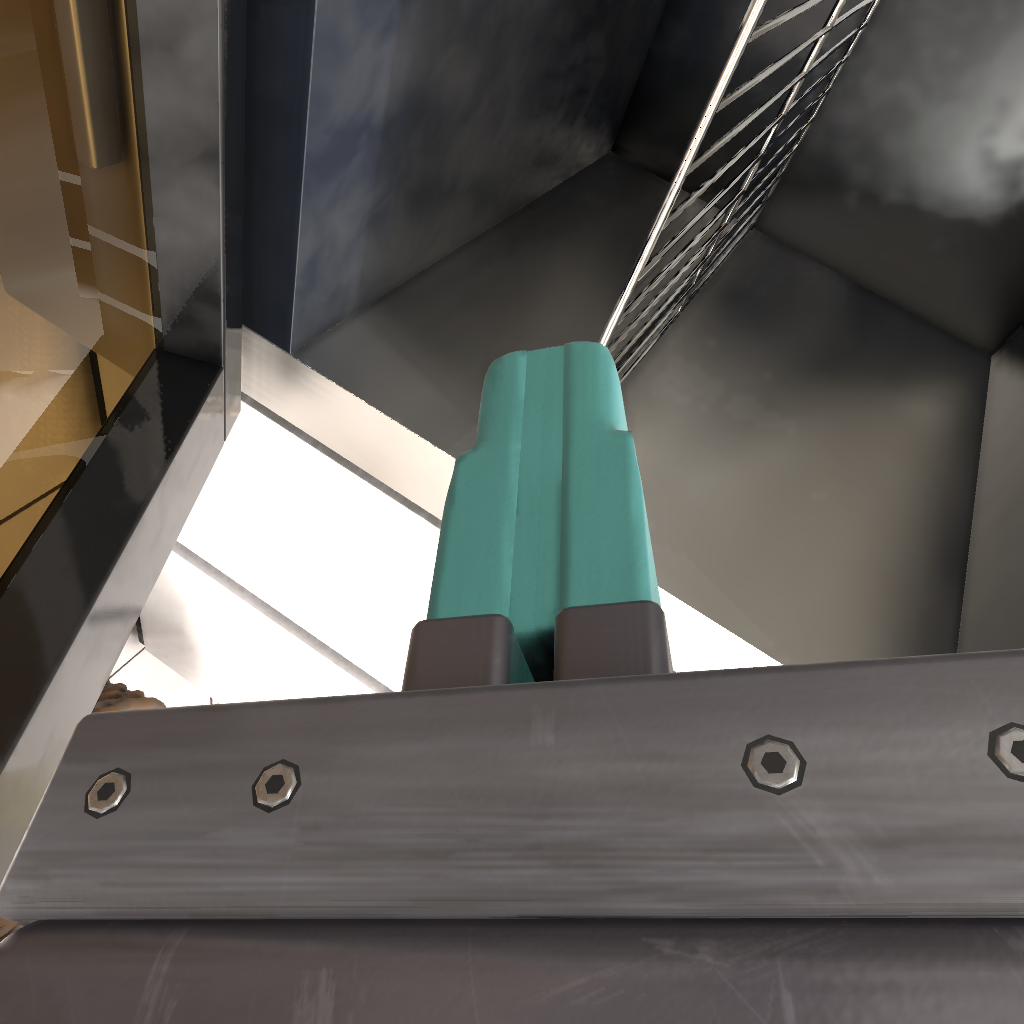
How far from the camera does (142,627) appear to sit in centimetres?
99.6

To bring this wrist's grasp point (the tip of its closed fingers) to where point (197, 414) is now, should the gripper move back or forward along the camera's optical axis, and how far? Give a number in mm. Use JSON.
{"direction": "forward", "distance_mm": 302}

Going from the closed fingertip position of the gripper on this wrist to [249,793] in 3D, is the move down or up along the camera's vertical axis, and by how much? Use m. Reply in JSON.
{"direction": "down", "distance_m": 0.039}

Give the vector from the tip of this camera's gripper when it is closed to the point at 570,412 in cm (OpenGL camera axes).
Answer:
(-0.2, 0.0, 2.7)

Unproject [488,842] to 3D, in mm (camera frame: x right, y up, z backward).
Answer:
(-2, -27, -60)

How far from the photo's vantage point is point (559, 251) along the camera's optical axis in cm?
68.4

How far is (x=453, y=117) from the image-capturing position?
1.681 ft

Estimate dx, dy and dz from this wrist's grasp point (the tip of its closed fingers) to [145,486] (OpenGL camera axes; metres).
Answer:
(-0.199, 0.000, -0.259)

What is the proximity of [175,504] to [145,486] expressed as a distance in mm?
43

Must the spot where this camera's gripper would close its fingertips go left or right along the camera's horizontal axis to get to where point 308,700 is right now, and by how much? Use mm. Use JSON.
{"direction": "left", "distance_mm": 30}

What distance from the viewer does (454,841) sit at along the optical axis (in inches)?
2.41

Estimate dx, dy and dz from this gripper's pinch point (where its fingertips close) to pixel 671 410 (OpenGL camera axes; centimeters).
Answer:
(11.2, 6.4, -44.6)

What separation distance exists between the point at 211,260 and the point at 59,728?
0.812ft

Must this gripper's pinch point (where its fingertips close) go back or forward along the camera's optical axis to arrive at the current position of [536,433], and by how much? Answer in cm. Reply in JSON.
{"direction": "back", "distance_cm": 2.7}

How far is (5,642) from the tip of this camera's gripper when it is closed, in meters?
0.303

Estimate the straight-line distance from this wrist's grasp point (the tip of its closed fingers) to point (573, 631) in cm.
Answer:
5.8

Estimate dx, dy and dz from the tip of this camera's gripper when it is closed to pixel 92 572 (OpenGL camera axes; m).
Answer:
(-0.206, -0.042, -0.221)

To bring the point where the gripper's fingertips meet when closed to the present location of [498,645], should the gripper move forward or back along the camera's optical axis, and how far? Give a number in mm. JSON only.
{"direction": "back", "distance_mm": 51}

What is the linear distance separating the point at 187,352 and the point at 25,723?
238 millimetres

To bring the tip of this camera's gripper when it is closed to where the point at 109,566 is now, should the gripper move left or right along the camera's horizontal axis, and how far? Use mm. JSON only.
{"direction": "left", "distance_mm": 200}
